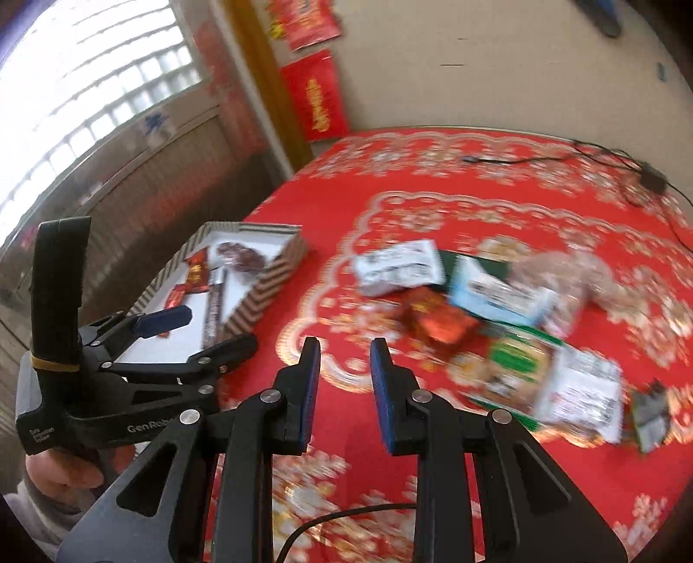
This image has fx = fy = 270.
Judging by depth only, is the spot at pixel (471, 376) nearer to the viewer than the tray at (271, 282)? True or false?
True.
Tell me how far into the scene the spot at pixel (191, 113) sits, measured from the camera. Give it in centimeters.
It's roughly 45.7 cm from the lens.
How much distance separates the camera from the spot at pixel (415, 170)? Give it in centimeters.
The depth is 40.0 cm.
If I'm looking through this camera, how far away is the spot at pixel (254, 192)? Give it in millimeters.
Roughly 696 mm.
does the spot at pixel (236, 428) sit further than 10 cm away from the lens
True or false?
False.
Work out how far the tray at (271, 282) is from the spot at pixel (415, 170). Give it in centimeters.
I'd say 29.4 cm.
